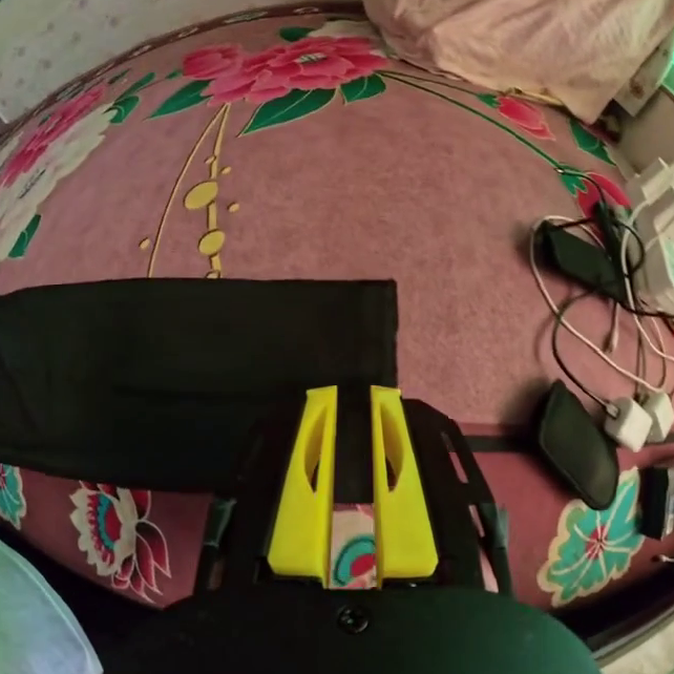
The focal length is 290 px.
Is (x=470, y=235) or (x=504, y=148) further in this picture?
(x=504, y=148)

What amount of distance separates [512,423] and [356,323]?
0.221 metres

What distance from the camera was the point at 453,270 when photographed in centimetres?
36.6

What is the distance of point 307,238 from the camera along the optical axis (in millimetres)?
390

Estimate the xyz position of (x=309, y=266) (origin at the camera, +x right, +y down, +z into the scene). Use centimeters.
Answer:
(-3.6, -9.1, 37.3)

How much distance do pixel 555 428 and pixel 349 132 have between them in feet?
1.857

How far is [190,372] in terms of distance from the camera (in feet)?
1.091

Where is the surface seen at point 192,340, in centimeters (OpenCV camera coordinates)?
(-17.9, -0.1, 34.4)

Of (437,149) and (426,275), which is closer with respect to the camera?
(426,275)

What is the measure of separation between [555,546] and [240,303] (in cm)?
51.6

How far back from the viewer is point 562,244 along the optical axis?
32.9 cm

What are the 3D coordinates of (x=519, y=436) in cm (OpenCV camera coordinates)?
(21.7, 11.0, 29.3)

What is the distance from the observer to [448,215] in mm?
400

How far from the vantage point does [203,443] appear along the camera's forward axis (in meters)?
0.307

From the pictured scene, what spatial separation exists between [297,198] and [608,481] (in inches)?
22.76

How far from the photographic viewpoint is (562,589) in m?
0.223

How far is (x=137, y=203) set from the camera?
0.454m

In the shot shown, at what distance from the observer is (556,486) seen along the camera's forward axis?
27.1 centimetres

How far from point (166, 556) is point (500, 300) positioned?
1.780ft

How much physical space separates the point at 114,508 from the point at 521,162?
0.879m

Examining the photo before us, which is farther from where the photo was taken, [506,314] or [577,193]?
[577,193]
